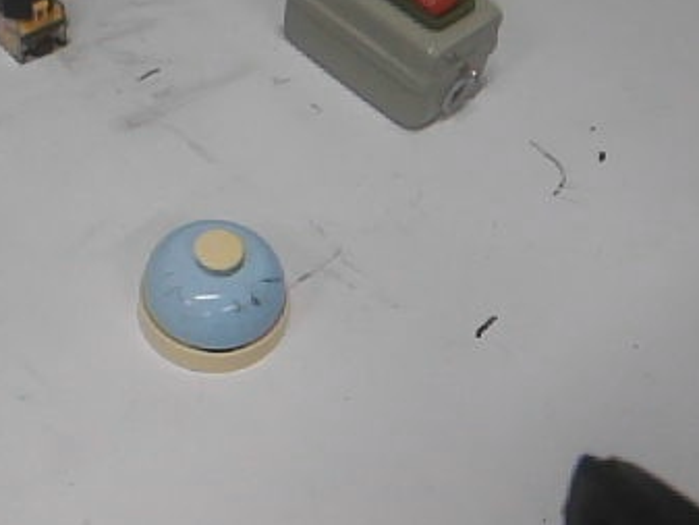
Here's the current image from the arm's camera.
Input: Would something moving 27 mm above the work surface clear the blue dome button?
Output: no
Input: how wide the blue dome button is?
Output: 57 mm
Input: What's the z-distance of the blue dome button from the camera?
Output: 396 mm
